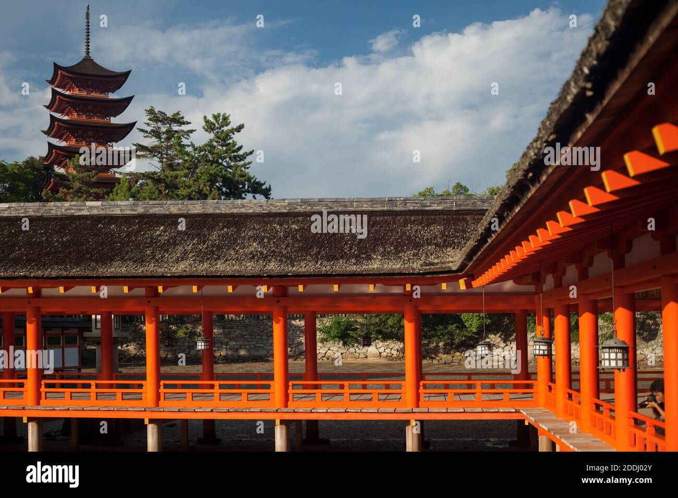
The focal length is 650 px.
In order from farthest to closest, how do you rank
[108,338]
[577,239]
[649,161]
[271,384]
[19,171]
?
[19,171], [108,338], [271,384], [577,239], [649,161]

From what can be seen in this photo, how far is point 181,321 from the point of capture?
44.3m

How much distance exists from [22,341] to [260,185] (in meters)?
29.5

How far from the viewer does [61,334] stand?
25.7 meters

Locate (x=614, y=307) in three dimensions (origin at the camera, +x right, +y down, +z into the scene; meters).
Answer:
(3.68, 0.78, 8.70)

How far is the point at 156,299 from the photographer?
16.6 meters

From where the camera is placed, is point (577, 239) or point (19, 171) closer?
point (577, 239)

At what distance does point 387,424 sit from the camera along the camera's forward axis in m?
23.7

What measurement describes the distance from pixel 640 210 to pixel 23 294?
16351mm

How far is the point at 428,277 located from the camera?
15.1 meters

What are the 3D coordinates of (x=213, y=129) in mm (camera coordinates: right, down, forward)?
(-10129, -9625, 52406)

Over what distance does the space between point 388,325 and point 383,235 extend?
25.4 m

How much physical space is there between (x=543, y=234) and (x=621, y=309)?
8.66 ft

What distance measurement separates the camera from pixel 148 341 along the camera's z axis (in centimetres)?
1633

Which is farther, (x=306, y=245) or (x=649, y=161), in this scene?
(x=306, y=245)

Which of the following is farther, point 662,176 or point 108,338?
point 108,338

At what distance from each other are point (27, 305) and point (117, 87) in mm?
42458

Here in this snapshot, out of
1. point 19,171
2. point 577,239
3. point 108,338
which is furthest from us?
point 19,171

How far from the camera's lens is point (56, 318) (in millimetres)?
27781

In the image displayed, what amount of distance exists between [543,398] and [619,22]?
43.8 ft

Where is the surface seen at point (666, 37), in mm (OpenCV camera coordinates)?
(1414, -914, 2811)

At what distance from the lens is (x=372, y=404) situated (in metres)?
15.3

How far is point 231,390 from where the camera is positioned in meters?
15.4
